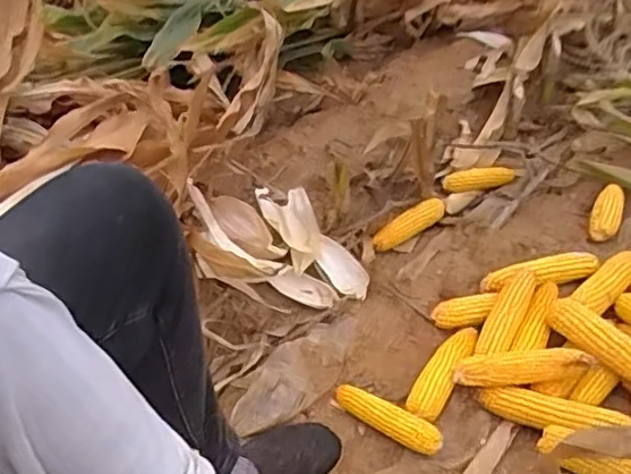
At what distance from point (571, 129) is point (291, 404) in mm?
924

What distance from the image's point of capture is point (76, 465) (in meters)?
0.416

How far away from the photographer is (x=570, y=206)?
4.127 ft

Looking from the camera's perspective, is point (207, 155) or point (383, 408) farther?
point (207, 155)

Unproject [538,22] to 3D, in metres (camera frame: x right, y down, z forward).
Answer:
(0.560, -0.539, 1.665)

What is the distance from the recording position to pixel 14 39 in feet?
3.913

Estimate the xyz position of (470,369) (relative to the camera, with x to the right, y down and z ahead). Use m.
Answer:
(0.221, 0.189, 0.932)

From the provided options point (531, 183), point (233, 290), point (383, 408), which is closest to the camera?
point (383, 408)

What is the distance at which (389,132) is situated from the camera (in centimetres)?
136.4

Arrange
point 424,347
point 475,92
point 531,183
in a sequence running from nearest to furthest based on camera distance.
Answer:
point 424,347, point 531,183, point 475,92

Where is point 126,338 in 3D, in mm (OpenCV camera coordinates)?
(-150, 80, 508)

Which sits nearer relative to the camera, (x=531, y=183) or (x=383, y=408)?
(x=383, y=408)

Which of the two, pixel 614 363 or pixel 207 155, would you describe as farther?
pixel 207 155

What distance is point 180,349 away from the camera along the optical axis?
22.66 inches

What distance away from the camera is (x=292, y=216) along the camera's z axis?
1238mm

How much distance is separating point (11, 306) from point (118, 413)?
10.8cm

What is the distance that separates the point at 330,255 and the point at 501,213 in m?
0.323

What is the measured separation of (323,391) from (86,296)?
21.26 inches

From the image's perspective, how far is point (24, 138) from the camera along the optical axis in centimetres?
120.3

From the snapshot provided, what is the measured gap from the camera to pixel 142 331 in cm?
51.7

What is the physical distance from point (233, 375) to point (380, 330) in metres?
0.240

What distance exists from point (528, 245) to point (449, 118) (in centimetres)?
43.2

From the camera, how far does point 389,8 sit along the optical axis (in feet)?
5.963
